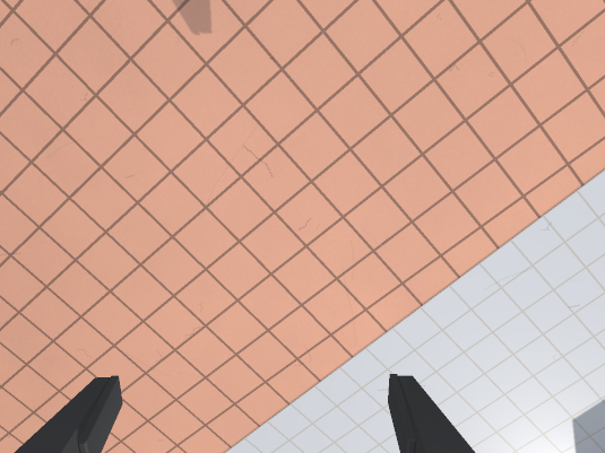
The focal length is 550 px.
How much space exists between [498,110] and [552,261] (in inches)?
1.97

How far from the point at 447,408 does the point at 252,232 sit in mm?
91

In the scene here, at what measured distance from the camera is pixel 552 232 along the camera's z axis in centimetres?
16.3

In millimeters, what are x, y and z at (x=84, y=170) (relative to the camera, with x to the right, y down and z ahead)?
(-64, -16, 158)

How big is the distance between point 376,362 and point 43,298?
11.0 centimetres

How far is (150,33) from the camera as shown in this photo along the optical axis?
145mm

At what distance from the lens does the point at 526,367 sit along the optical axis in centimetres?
18.0

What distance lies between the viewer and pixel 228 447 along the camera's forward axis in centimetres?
19.4

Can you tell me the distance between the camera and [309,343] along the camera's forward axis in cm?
17.8

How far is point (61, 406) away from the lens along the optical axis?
0.19m

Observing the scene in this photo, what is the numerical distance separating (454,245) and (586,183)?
4.0cm

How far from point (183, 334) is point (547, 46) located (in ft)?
0.45

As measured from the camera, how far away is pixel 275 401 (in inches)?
7.35

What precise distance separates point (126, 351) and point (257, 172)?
77mm

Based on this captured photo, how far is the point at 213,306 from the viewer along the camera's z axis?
0.17 m

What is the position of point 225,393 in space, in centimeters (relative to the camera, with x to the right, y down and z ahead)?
(-2.6, 5.8, 18.6)

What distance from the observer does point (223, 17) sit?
0.469 feet

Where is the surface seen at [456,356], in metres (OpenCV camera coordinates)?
(0.050, 0.043, 0.179)
